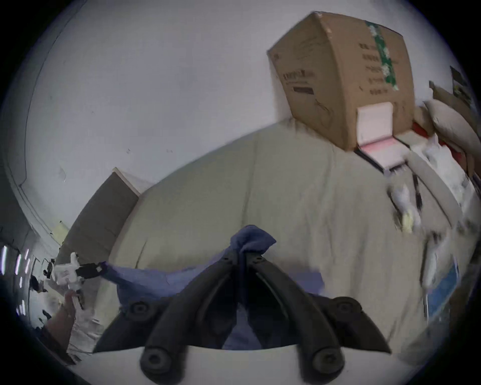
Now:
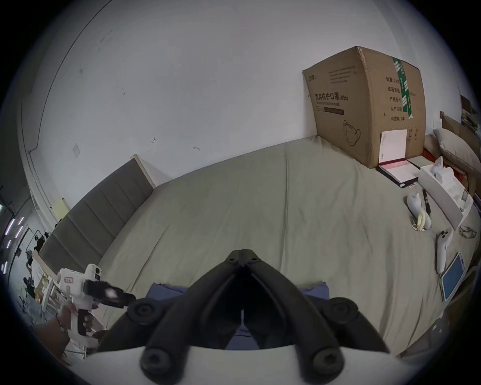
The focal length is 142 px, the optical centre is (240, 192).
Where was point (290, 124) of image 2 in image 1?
[260, 109]
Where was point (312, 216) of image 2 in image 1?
[271, 219]
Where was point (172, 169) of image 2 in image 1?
[152, 174]
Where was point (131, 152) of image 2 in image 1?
[111, 166]
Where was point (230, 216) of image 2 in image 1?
[196, 223]
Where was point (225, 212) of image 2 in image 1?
[193, 218]
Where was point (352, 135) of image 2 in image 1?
[324, 116]
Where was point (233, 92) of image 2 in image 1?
[195, 88]
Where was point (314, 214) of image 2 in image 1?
[273, 217]
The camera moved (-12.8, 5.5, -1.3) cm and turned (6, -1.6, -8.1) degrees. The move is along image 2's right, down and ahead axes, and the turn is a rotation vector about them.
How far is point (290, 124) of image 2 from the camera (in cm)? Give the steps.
Same point in image 1: (260, 109)
Lens distortion: too large to triangulate
Estimated depth ≈ 92.1 cm
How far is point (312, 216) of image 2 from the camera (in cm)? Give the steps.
Same point in image 1: (271, 219)
Lens distortion: too large to triangulate
Estimated depth ≈ 37.2 cm
